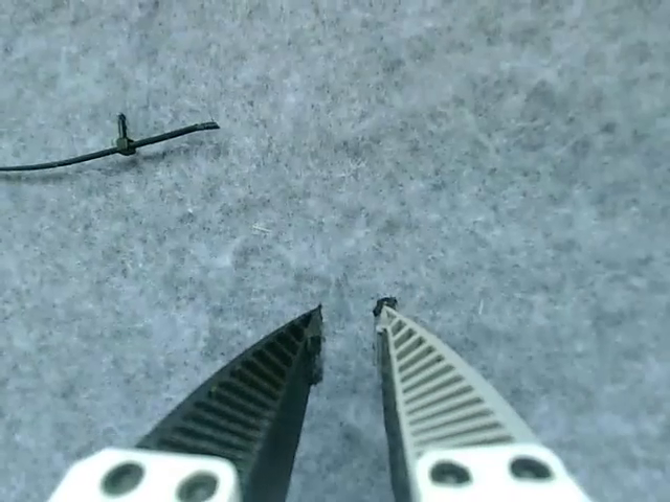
Between pixel x=439, y=434 and pixel x=533, y=226, the nearer to the camera turns out to be pixel x=439, y=434.
Pixel x=292, y=486 lies at a distance from pixel x=665, y=455 of about 0.098 metres.
The distance from pixel x=439, y=434 to pixel x=533, y=226 is 0.063 metres.
